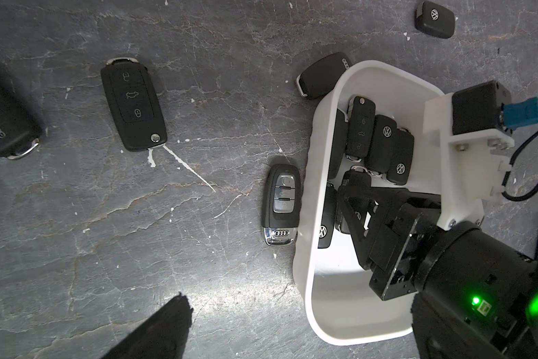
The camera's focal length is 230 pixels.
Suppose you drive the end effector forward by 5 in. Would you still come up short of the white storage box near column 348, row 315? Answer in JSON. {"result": false}
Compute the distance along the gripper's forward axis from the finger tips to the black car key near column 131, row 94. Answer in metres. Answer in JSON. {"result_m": 0.13}
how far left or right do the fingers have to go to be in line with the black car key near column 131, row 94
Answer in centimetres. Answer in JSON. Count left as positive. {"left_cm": 13}
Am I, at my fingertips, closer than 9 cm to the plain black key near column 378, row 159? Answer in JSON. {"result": false}
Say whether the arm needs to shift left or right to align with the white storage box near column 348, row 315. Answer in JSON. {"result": "right"}
